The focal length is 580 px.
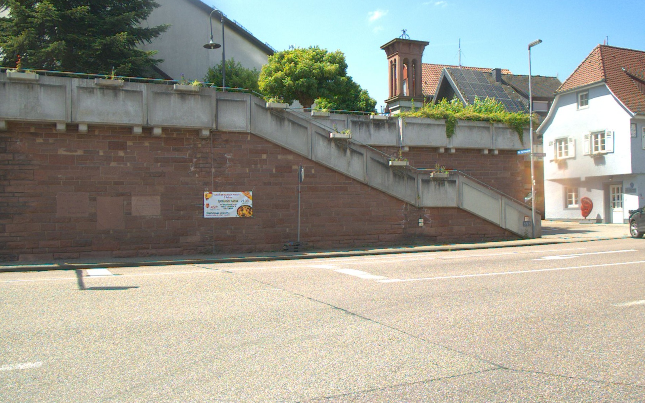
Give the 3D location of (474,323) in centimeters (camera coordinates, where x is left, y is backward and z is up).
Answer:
(-188, -712, -144)

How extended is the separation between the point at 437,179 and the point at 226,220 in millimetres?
8765

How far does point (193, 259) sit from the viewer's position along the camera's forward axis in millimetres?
17664

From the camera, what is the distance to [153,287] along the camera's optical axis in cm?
1058

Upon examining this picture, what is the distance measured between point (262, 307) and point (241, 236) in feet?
39.7

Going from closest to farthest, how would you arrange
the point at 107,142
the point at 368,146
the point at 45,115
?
1. the point at 45,115
2. the point at 107,142
3. the point at 368,146

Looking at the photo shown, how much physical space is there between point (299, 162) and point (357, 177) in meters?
2.38

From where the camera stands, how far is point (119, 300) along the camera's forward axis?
29.7 feet

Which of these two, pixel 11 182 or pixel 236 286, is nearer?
pixel 236 286

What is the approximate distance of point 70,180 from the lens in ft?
59.7

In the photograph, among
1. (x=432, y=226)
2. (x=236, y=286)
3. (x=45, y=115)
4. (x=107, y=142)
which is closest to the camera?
(x=236, y=286)

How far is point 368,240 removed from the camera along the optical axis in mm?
22242

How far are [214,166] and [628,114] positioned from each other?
23.4m

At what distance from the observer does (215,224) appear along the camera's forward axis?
19938mm

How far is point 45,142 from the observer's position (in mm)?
17895

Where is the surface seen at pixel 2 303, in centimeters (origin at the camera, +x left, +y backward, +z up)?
(486, -888, -148)

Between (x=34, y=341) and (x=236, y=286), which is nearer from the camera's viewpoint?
(x=34, y=341)

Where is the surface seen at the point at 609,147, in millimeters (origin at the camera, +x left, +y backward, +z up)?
(-16152, -32192, 2914)

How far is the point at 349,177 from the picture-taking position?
22044 mm

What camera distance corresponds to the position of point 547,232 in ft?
90.8

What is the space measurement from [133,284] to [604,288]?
853 cm

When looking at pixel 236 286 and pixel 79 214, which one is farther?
pixel 79 214

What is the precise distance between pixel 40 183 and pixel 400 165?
12639 millimetres
